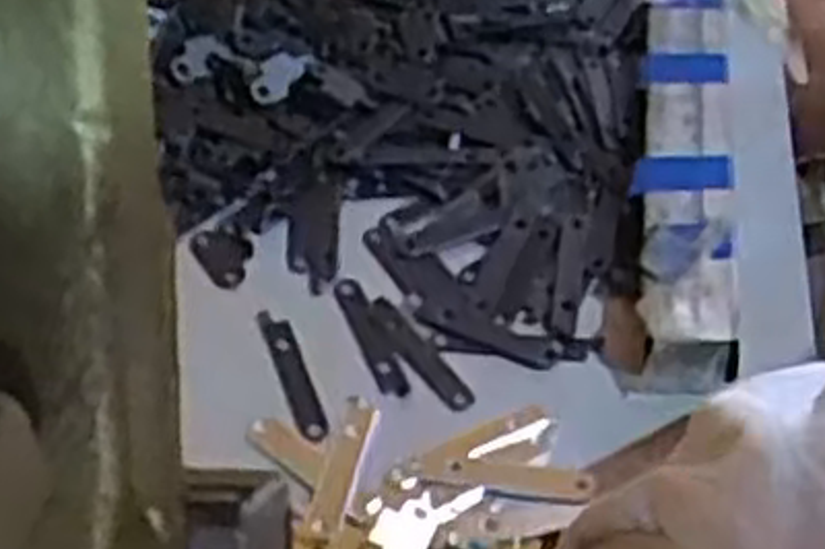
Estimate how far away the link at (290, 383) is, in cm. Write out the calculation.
Edge pixels: (268, 312), (316, 440)
Physical size ≈ 4.2 cm
Size in pixels = sqrt((316 - 268)^2 + (440 - 312)^2) = 137 px
Focal length ≈ 1460 px
Distance from the camera = focal length * physical size / size in pixels = 1460 * 4.2 / 137 = 44.8 cm
